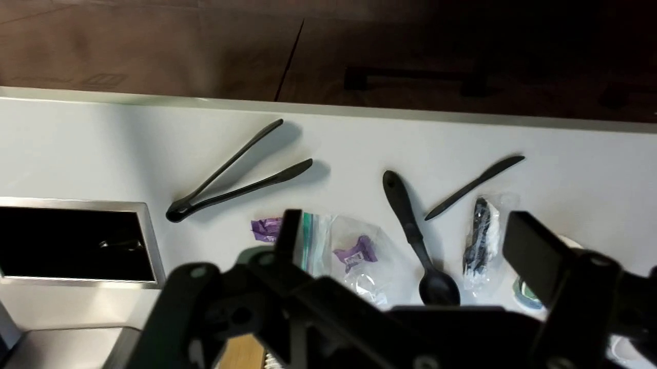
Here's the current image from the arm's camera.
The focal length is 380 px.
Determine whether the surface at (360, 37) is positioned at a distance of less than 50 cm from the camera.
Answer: No
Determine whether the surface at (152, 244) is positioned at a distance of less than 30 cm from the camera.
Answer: No
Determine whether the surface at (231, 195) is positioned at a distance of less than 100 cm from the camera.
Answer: Yes
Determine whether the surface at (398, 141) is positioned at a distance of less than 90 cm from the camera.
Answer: Yes
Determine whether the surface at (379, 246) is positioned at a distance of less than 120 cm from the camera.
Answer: Yes
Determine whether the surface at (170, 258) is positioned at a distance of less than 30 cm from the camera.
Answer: No
